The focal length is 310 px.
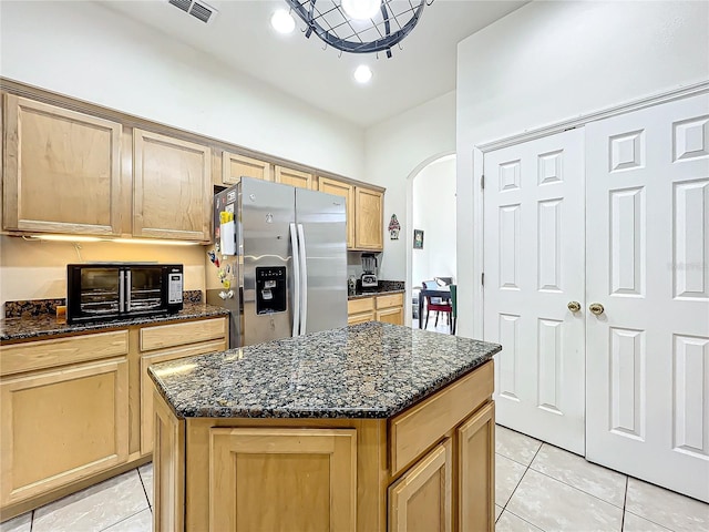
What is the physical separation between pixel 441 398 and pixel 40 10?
328 centimetres

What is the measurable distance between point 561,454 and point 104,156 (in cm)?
351

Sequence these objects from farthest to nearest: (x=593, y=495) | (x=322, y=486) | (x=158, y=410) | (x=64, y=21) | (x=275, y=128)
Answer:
1. (x=275, y=128)
2. (x=64, y=21)
3. (x=593, y=495)
4. (x=158, y=410)
5. (x=322, y=486)

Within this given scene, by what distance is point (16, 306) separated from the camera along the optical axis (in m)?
1.94

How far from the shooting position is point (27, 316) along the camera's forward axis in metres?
1.96

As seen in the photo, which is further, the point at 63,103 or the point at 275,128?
the point at 275,128

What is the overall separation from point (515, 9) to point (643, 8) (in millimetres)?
783

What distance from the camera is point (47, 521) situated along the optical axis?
5.04ft

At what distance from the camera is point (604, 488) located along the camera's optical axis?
1721 mm

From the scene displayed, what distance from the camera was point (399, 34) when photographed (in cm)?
147

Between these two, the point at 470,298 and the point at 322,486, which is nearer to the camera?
the point at 322,486

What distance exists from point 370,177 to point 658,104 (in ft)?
9.69

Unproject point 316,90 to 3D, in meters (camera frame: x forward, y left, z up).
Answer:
(3.34, 0.41, 1.88)

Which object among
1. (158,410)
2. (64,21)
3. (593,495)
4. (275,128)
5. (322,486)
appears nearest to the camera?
(322,486)

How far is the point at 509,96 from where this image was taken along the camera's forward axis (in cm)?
229

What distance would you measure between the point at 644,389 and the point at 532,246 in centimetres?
101

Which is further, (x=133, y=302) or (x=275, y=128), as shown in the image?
(x=275, y=128)

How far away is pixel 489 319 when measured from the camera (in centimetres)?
240

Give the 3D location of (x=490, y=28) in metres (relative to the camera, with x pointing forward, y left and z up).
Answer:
(2.38, -1.03, 1.81)

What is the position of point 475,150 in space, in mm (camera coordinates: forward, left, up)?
(2459, -955, 912)

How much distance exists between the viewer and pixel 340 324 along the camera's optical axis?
9.27 ft

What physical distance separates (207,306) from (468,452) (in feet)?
7.20

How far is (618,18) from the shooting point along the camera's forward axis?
6.03ft
